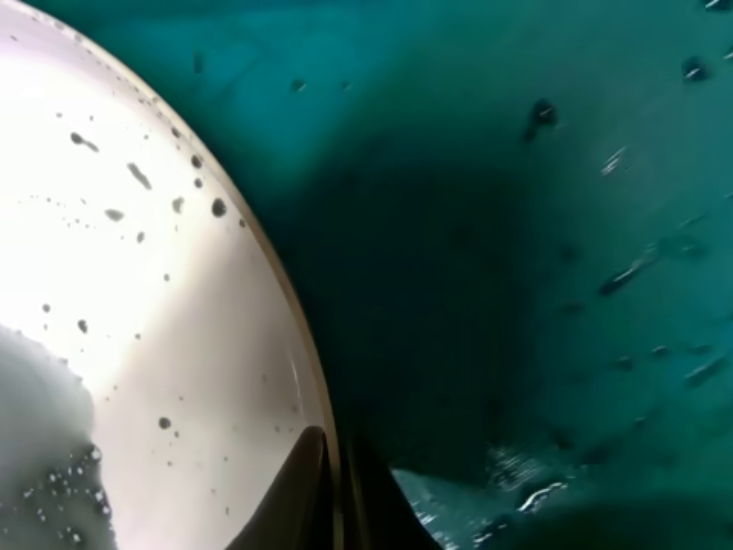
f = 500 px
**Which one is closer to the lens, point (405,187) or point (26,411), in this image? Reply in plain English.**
Point (405,187) is closer to the camera.

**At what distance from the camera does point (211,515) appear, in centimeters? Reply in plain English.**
It's 10 centimetres away.

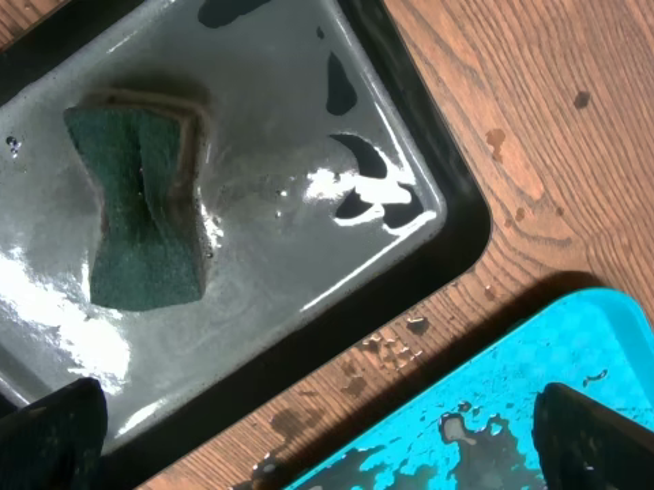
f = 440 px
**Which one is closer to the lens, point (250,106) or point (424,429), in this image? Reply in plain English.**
Point (250,106) is closer to the camera.

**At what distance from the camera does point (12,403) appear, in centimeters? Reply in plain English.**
It's 23 centimetres away.

